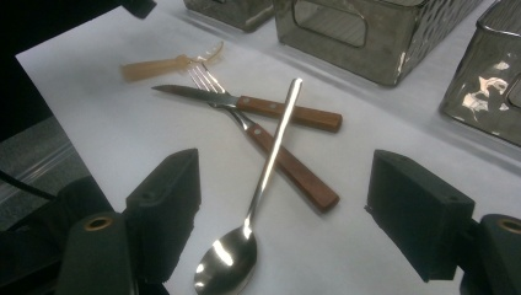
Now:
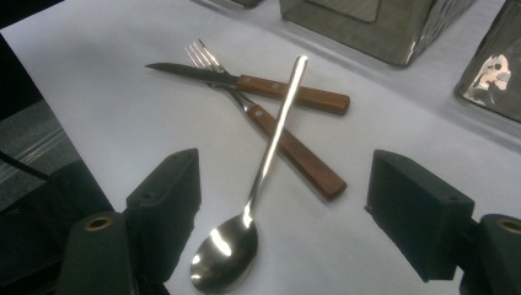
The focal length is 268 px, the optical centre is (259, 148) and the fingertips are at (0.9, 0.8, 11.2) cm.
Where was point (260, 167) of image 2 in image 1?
[258, 182]
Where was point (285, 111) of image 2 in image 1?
[283, 128]
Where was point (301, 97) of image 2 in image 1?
[297, 116]
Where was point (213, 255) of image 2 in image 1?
[215, 264]
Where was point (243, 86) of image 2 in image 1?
[243, 106]
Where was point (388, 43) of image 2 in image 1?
[377, 65]
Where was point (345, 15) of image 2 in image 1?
[336, 40]
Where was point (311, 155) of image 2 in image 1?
[306, 170]
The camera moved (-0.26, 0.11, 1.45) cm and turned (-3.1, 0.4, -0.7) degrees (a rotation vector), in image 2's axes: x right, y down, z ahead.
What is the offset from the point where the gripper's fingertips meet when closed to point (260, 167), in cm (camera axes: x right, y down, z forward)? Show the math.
Same point in image 1: (258, 182)
Lens distortion: small
Without the rotation = (258, 182) rotated by (3.1, -0.4, 0.7) degrees = (256, 167)
Disparity in x = 256 - 260 = -4 px, too small to triangulate
Depth ~ 18.8 cm
Right of the camera = (x - centre x) * depth / focal length = (260 - 259) * 18.8 / 268 = 0.1 cm
Down from the camera = (y - centre y) * depth / focal length = (167 - 148) * 18.8 / 268 = 1.3 cm
Offset = (right, down, depth) - fingertips = (0.1, 1.3, 18.8) - (0.9, 0.8, 11.2) = (-0.8, 0.5, 7.6) cm
Between the fingers? no
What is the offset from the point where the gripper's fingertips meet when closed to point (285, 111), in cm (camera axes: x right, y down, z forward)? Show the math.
Same point in image 1: (283, 128)
Lens distortion: small
Without the rotation = (283, 128) rotated by (3.1, -0.4, 0.7) degrees = (282, 114)
Disparity in x = 282 - 285 = -3 px, too small to triangulate
Depth ~ 20.4 cm
Right of the camera = (x - centre x) * depth / focal length = (285 - 259) * 20.4 / 268 = 2.0 cm
Down from the camera = (y - centre y) * depth / focal length = (111 - 148) * 20.4 / 268 = -2.8 cm
Offset = (right, down, depth) - fingertips = (2.0, -2.8, 20.4) - (0.9, 0.8, 11.2) = (1.1, -3.6, 9.2) cm
Between the fingers? no
